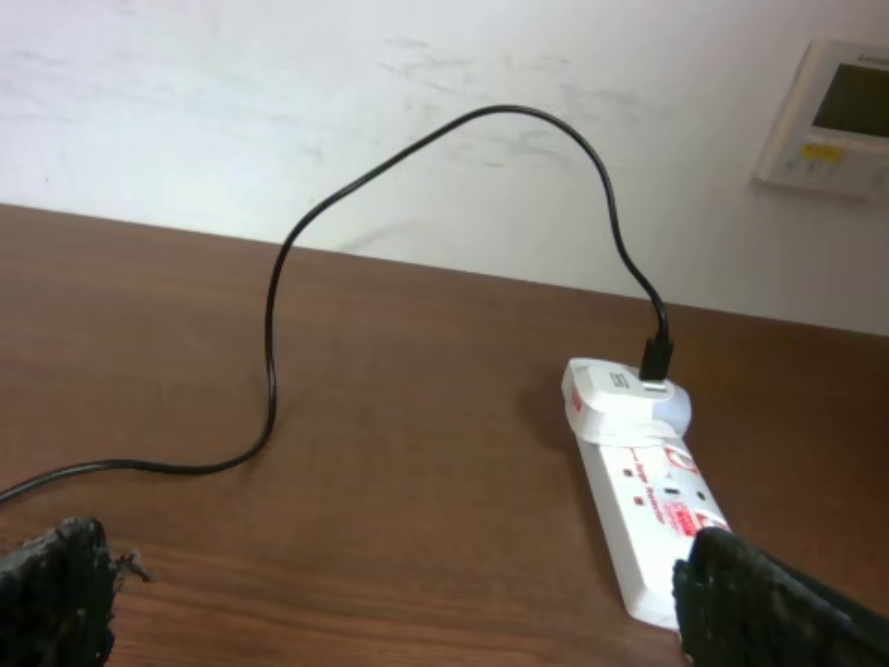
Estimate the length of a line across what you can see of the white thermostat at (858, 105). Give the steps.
Physical span ≈ 12.7 cm
Opposite edges: (844, 193), (868, 46)
Span in the image = sqrt((868 - 844)^2 + (193 - 46)^2) = 149 px
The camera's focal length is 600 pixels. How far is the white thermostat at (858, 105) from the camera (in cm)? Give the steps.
Distance = focal length * physical span / span in the image = 600 * 12.7 / 149 = 51.1 cm
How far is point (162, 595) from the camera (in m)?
0.264
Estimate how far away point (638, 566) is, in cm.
28.9
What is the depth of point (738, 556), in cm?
8.1
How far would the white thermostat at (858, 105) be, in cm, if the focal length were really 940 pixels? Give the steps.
Distance = focal length * physical span / span in the image = 940 * 12.7 / 149 = 80.1 cm
